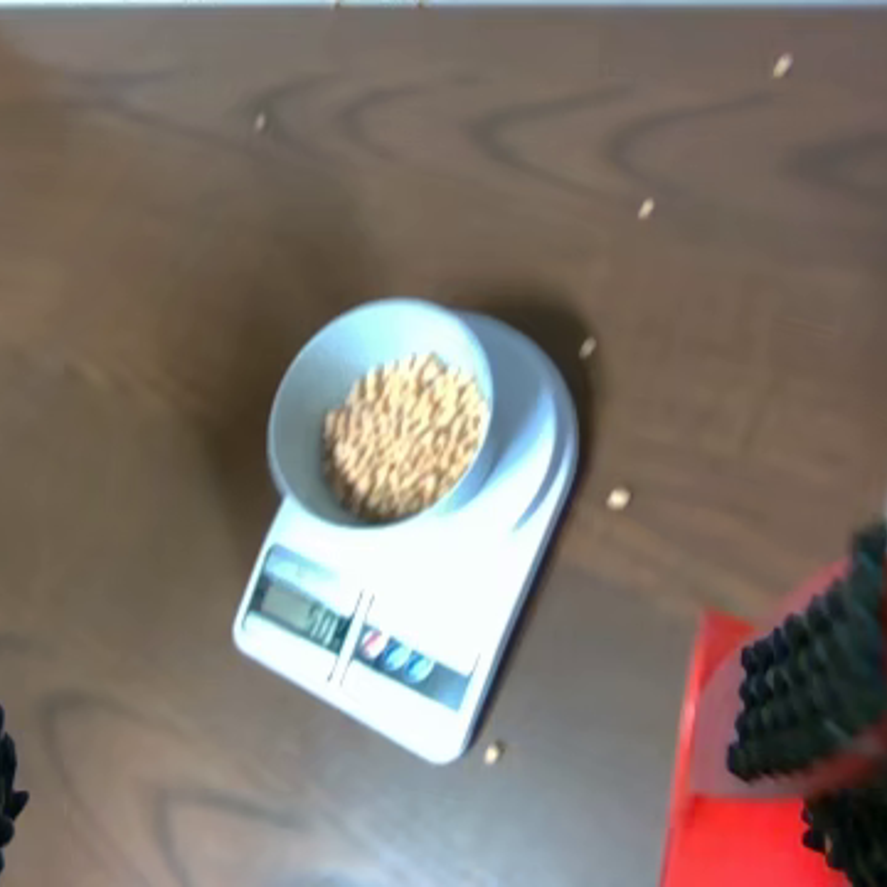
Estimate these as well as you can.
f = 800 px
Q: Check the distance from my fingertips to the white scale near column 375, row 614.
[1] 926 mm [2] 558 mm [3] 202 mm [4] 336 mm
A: 4
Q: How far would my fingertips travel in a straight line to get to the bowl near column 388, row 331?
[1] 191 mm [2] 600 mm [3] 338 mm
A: 3
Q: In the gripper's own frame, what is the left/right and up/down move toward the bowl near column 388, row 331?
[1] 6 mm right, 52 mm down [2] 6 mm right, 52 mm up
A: 1
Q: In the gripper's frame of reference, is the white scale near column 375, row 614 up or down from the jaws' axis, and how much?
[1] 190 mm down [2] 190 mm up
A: 1
